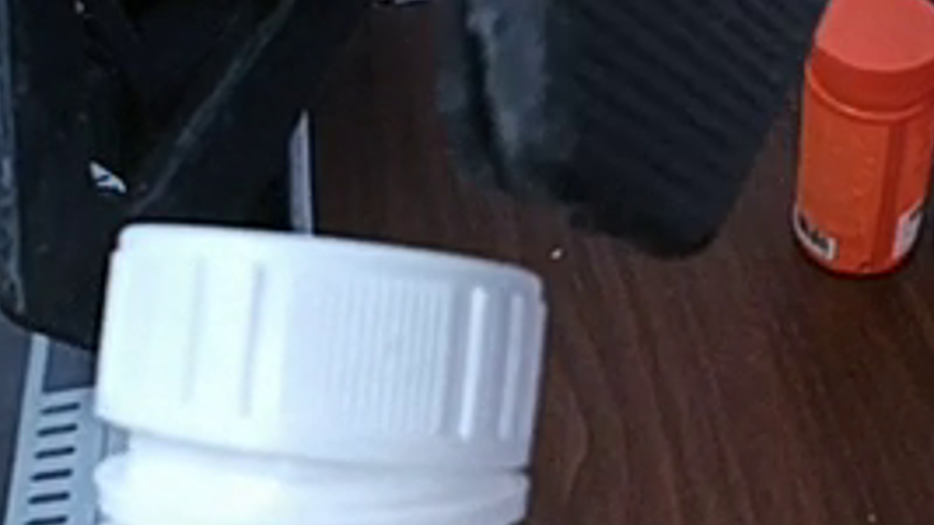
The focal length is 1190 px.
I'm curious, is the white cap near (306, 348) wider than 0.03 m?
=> no
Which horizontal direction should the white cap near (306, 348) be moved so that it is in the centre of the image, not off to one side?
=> right
